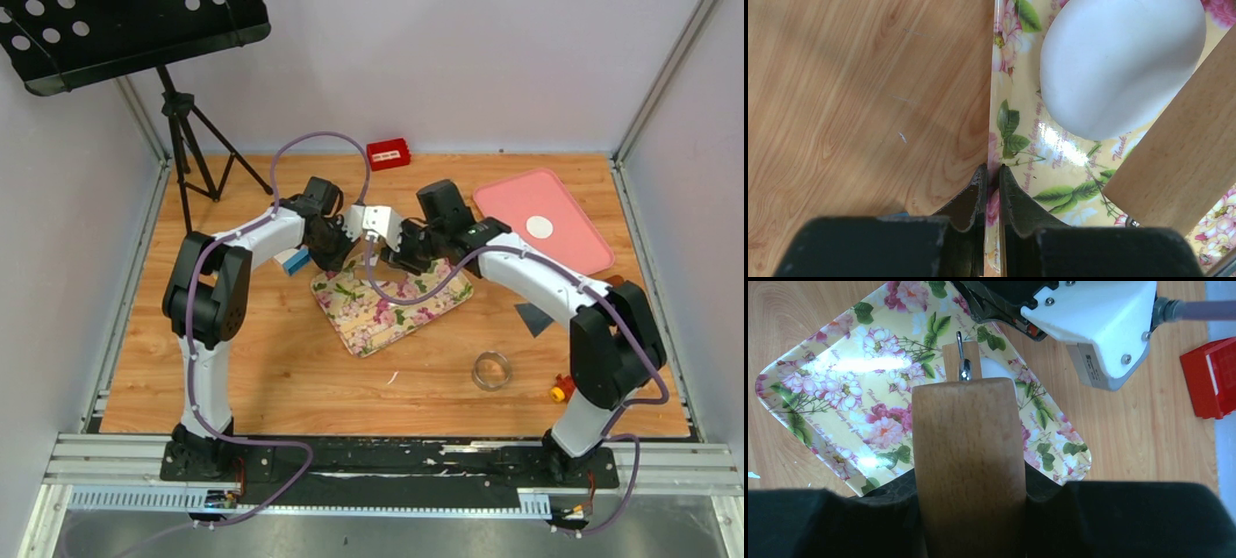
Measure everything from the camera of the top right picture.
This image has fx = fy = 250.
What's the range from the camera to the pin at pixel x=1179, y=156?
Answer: The pin at pixel x=1179, y=156 appears at a camera distance of 8 cm.
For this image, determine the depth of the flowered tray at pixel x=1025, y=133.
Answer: In this image, the depth of the flowered tray at pixel x=1025, y=133 is roughly 14 cm.
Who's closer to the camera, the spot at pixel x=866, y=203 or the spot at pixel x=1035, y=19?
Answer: The nearer to the camera, of the spot at pixel x=866, y=203 and the spot at pixel x=1035, y=19, is the spot at pixel x=1035, y=19.
